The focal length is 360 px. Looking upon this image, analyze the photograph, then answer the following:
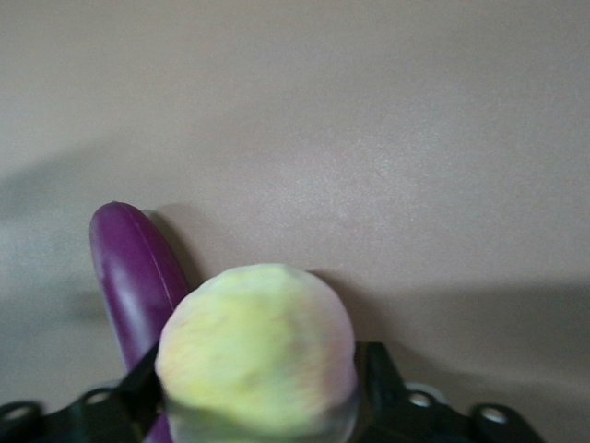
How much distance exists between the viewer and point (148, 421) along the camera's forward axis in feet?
0.405

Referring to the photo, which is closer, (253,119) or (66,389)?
(253,119)

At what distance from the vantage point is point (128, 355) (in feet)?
0.512

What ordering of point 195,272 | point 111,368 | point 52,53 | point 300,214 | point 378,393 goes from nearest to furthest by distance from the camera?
point 378,393 → point 300,214 → point 195,272 → point 111,368 → point 52,53

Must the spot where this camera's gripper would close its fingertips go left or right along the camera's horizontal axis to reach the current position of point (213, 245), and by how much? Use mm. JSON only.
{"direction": "left", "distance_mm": 35}

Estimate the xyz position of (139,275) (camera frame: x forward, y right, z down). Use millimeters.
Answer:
(161, -71, 24)

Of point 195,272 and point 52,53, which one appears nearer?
point 195,272

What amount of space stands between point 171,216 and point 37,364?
153 millimetres

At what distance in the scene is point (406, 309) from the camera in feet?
0.506

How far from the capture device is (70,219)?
0.243 meters

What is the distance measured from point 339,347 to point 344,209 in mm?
67

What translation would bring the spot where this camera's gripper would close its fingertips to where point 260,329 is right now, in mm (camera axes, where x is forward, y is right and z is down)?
(-49, -1, -25)

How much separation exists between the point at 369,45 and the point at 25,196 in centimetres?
26.4

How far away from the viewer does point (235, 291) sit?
0.124 metres

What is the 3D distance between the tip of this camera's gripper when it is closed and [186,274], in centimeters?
7.1

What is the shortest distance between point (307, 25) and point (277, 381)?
168mm

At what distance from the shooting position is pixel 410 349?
15.2 cm

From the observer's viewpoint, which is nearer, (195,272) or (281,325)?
(281,325)

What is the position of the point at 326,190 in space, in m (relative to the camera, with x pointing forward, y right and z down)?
(0.172, 0.014, -0.016)

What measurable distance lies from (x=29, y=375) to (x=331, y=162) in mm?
257

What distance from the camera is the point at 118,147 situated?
0.230m

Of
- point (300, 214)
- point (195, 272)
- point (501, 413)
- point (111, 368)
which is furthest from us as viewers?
point (111, 368)

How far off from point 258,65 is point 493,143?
124 millimetres

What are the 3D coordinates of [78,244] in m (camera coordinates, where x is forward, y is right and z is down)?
(0.238, -0.147, 0.014)

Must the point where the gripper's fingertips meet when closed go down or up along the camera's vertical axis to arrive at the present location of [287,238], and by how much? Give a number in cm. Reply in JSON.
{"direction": "up", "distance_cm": 5.2}

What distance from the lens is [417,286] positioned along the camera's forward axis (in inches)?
6.02

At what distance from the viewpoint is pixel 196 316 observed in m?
0.122
